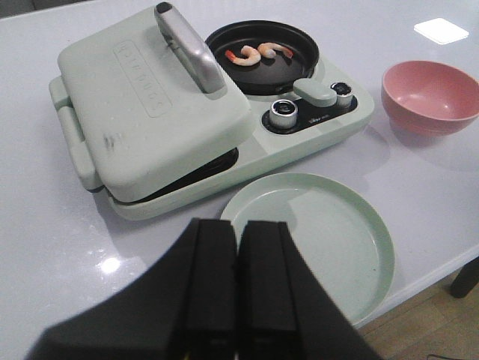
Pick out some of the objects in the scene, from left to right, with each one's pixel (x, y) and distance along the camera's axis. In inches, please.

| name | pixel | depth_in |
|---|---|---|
| white electric grill | [148, 115] | 14.8 |
| shrimp | [253, 56] | 21.0 |
| shrimp | [267, 49] | 21.4 |
| black frying pan | [277, 76] | 20.4 |
| light green plate | [342, 239] | 15.9 |
| pink bowl | [424, 97] | 22.1 |

